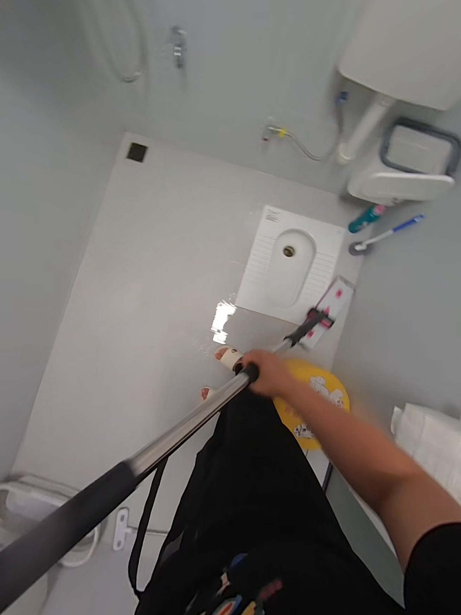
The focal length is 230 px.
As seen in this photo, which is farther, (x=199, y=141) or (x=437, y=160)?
(x=199, y=141)

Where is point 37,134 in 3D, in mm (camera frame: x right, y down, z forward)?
(-618, -553, 725)

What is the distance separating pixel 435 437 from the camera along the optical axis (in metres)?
0.47

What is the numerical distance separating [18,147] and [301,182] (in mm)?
1161

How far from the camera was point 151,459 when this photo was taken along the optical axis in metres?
0.22

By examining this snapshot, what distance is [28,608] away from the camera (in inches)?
28.67

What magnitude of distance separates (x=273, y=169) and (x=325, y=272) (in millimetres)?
626

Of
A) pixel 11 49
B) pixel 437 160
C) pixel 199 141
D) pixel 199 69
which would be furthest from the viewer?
pixel 199 141

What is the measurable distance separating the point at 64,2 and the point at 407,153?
1.13m

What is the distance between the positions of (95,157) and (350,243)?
124.3 cm

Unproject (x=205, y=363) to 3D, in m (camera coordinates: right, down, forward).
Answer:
(-0.132, 0.300, 1.215)

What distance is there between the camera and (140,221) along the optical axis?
1321 mm

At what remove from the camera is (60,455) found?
3.185 feet

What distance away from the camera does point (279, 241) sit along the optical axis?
4.504 feet

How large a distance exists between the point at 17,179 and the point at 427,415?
1286 millimetres

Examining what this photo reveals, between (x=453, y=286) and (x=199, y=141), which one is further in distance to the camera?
(x=199, y=141)

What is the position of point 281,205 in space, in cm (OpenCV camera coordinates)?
(30.1, -60.3, 133.7)

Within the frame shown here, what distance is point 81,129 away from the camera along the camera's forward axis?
0.85 m

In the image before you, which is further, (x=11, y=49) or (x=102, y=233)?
(x=102, y=233)

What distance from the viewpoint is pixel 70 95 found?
767mm

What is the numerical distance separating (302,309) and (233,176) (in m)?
0.85

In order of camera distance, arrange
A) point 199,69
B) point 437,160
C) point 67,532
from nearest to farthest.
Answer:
point 67,532 < point 437,160 < point 199,69

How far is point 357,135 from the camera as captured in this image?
0.74 meters
